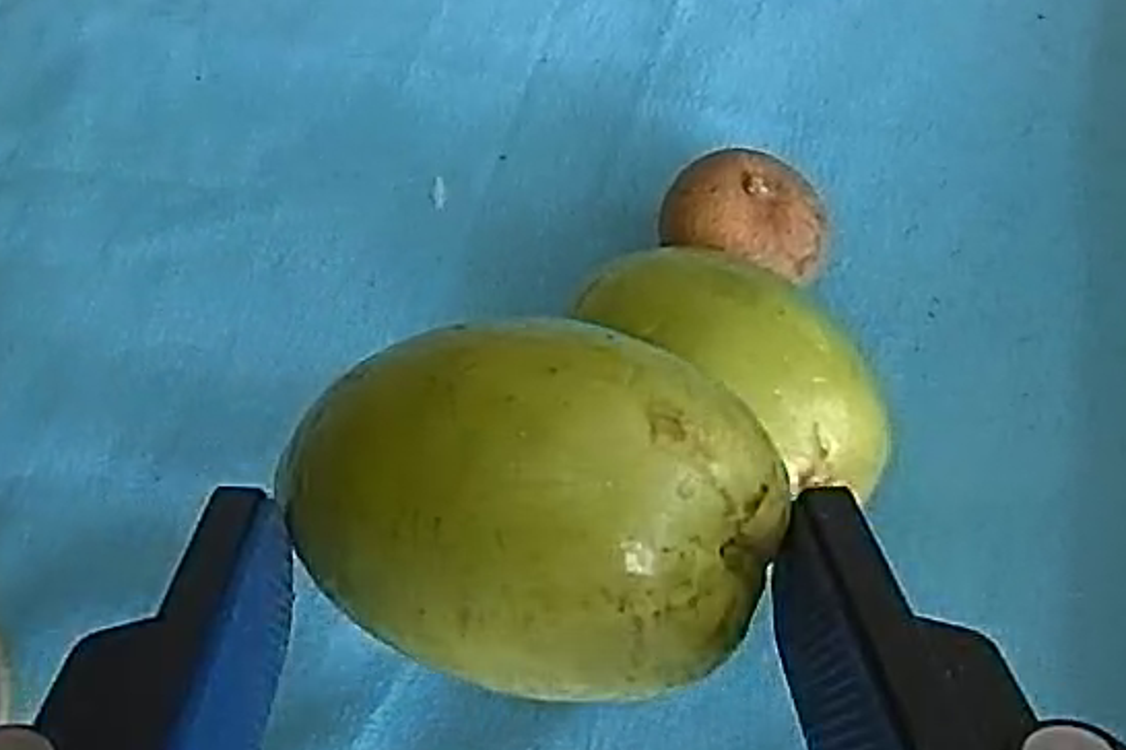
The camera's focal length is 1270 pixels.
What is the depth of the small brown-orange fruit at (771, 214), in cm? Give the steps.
Real size: about 2.6 cm
Edge pixels: (671, 187), (830, 231)
Size in the image = sqrt((830 - 671)^2 + (231 - 187)^2) = 165 px
Distance = focal length * real size / size in the image = 1270 * 2.6 / 165 = 20.0 cm
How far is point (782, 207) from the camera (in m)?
0.191
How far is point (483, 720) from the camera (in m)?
0.163
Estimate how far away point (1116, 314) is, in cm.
18.3
